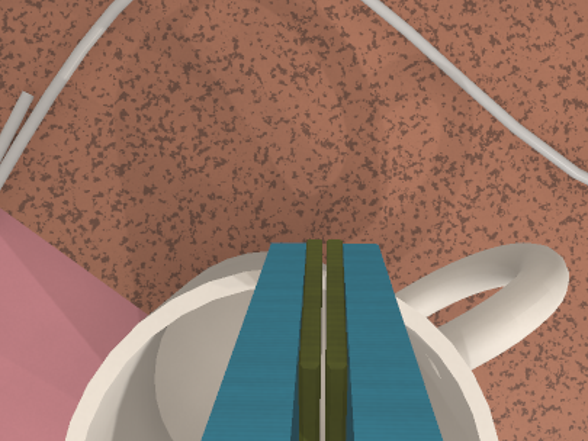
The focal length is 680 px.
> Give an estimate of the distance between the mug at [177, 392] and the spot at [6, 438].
Roughly 52 millimetres
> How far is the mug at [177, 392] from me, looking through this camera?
Roughly 196 millimetres
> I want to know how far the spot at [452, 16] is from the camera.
Roughly 207 millimetres
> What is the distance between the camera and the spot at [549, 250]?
Roughly 143 millimetres
